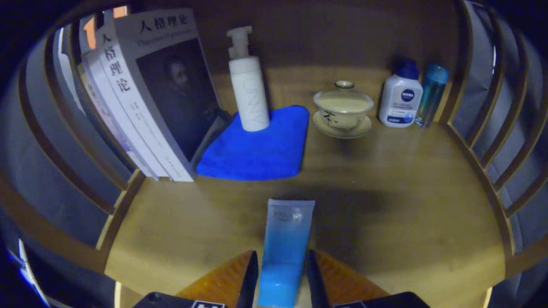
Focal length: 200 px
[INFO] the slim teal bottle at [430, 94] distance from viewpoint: 8.8 inches
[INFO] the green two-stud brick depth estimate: Not visible
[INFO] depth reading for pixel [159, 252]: 6.5 inches
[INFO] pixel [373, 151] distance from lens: 9.3 inches
